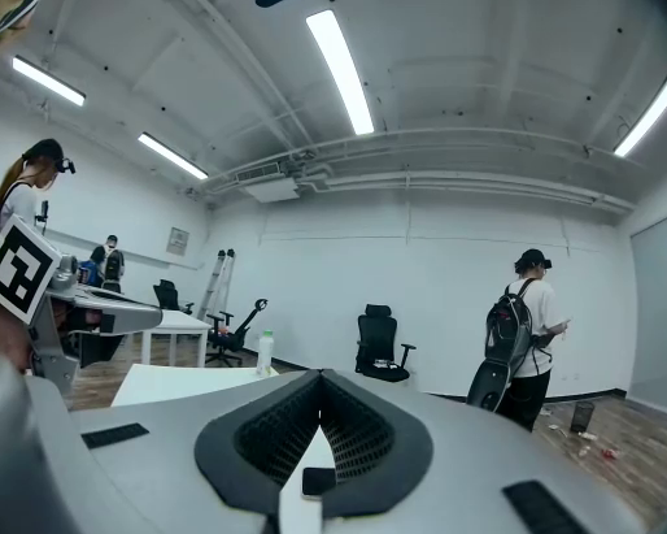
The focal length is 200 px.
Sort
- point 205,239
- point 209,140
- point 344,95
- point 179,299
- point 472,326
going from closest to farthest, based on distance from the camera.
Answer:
point 344,95 → point 472,326 → point 209,140 → point 179,299 → point 205,239

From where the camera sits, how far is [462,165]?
95.38 inches

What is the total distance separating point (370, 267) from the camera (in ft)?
8.994

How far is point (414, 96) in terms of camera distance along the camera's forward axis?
6.713 feet

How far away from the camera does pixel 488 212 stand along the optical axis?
2.360 metres

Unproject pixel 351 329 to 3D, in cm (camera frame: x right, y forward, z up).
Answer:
(24.5, 262.9, -85.7)

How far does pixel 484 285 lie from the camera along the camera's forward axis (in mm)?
2192

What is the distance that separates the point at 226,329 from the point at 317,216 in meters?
2.265

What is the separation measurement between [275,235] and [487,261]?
3.308m

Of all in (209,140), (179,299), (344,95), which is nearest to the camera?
(344,95)

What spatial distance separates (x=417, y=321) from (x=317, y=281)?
4.974 ft

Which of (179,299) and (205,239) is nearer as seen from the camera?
(179,299)

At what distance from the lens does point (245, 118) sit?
7.434ft

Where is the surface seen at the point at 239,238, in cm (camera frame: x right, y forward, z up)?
(-189.3, 369.9, 58.4)

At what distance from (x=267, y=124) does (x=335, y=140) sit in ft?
3.194

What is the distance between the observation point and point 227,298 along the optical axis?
3.466 m

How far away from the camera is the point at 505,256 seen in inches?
85.19

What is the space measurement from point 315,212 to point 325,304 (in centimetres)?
154.3

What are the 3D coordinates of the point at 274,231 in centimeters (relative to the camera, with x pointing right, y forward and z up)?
(-106.6, 343.8, 63.9)

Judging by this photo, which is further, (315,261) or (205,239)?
(205,239)

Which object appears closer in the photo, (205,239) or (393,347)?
(393,347)

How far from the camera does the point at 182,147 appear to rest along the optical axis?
2566mm

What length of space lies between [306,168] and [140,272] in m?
3.621
